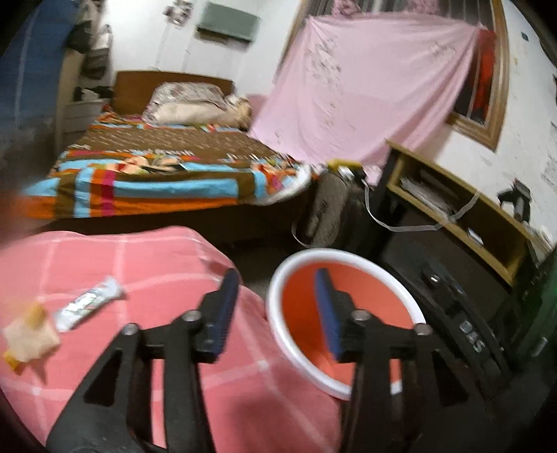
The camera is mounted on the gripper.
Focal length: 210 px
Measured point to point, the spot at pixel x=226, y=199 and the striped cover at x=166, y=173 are 20.8 cm apart.
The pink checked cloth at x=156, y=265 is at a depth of 19.4 cm.
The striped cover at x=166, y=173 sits 57.0 cm from the camera.
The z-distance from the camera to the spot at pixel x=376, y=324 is 6.9 cm.
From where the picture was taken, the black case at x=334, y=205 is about 81.8 cm away.
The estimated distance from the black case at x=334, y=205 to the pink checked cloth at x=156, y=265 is 72.6 cm.
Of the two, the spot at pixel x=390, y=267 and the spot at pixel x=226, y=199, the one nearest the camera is the spot at pixel x=226, y=199.
